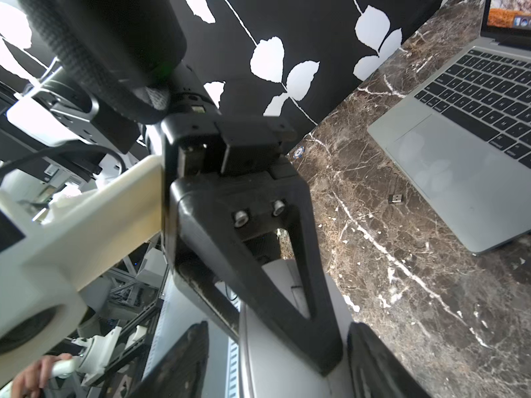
**In the approach direction, what's the distance between the fingertips and the receiver at 395,198? Reply in plain English.**
About 24.7 centimeters, forward only.

**fingertips—the wireless mouse at 279,361 distance? Reply in plain English.**
The fingertips are 1.4 centimeters from the wireless mouse at 279,361.

**Which way to the receiver at 395,198 from the tool tip, left or right? Reply in plain English.**
I'm going with right.

